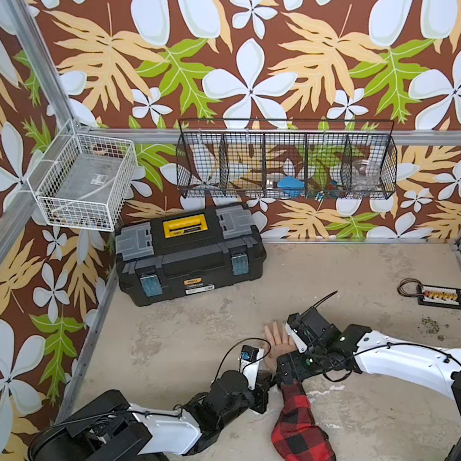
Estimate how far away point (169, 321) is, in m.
1.032
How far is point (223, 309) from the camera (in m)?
1.057
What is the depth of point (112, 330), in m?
1.018
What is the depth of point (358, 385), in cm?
91.9
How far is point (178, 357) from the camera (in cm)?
97.8
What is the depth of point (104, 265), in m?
1.133
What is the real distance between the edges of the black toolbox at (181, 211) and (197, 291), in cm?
24.4
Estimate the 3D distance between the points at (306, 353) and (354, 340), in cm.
16.9
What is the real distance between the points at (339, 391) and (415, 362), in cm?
40.6
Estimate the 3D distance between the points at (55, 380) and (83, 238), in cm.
39.5
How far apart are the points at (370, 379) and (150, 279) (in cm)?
64.3
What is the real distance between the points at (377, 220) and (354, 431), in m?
0.686
